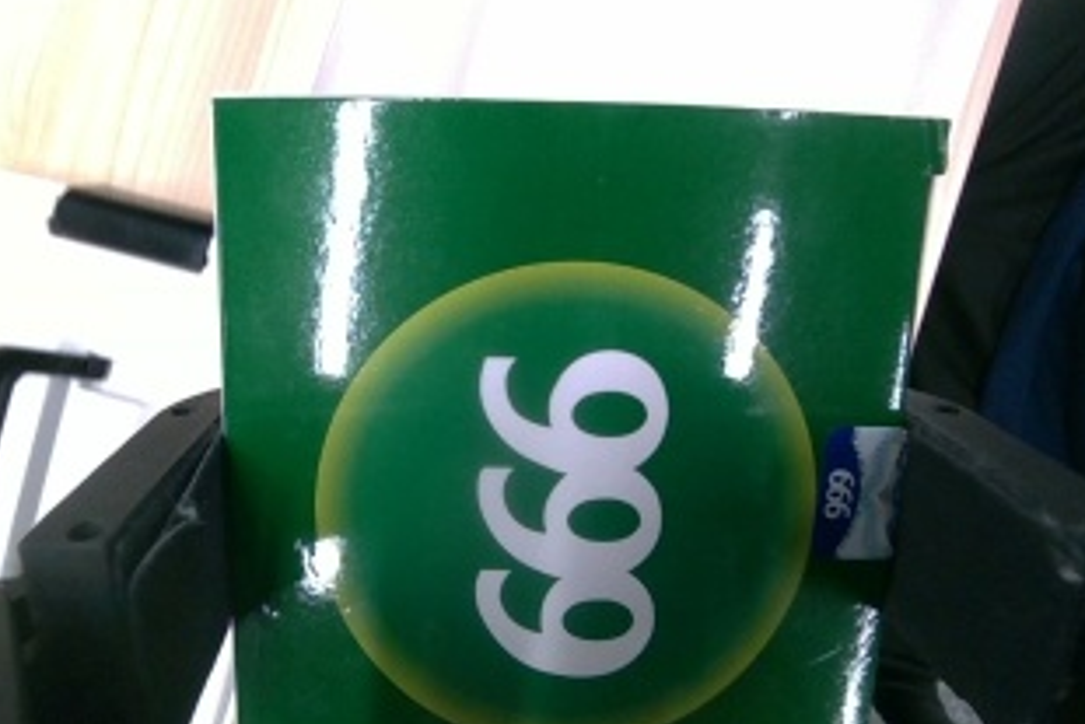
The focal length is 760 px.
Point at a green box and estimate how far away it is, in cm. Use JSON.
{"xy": [572, 299], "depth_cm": 7.9}
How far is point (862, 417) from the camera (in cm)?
8.3
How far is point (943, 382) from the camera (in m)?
0.41
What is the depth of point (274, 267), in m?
0.08
